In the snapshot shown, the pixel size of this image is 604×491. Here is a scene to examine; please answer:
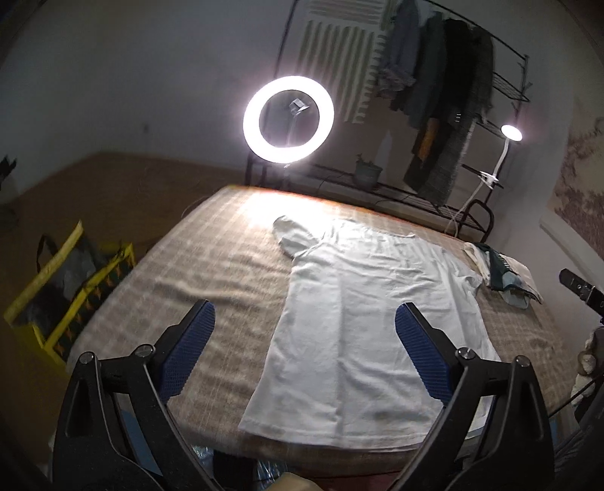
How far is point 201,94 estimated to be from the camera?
134.1 cm

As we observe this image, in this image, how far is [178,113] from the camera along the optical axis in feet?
4.700

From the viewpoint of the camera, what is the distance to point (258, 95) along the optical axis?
0.472 m

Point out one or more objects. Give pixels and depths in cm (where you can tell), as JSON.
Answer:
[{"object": "yellow bag", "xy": [63, 287]}, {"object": "white T-shirt", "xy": [362, 310], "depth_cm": 35.3}, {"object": "ring light", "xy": [288, 119]}, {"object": "checked table cover", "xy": [196, 272], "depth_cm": 36.4}]

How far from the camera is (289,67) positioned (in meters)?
0.949

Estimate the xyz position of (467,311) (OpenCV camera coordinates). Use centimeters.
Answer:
(34.8, 15.2, 38.4)

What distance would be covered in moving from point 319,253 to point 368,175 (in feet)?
2.732

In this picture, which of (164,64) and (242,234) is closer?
(242,234)

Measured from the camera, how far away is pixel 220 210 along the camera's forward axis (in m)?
0.549

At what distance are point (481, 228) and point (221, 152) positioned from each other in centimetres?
188.9

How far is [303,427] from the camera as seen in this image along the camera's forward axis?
190 mm

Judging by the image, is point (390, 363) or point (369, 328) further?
point (369, 328)

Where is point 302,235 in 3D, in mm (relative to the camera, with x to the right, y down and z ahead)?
(-2, -10, 514)

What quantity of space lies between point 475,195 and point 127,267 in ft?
6.958

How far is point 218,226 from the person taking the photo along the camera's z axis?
1.618 ft

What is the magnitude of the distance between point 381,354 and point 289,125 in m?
0.586

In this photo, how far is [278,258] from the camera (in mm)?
438

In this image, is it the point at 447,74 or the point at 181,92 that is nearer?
the point at 447,74
